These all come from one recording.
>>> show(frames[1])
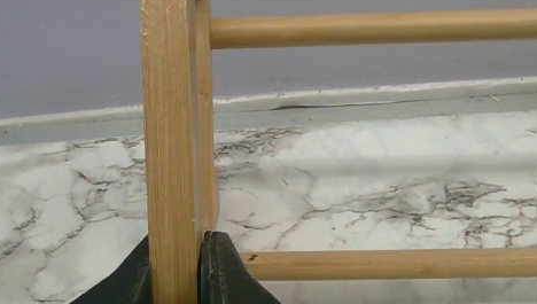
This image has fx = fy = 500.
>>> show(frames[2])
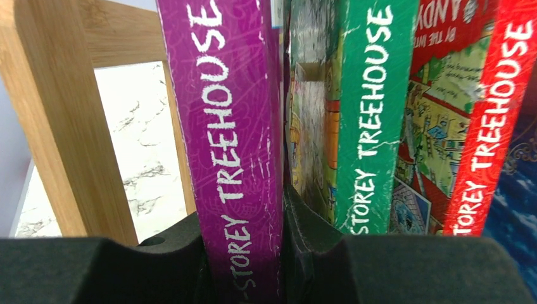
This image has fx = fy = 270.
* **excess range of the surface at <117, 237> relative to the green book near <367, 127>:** 47mm
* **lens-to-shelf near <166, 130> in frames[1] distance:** 103mm
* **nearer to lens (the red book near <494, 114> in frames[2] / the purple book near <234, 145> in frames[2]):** the purple book
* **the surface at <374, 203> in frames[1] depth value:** 333mm
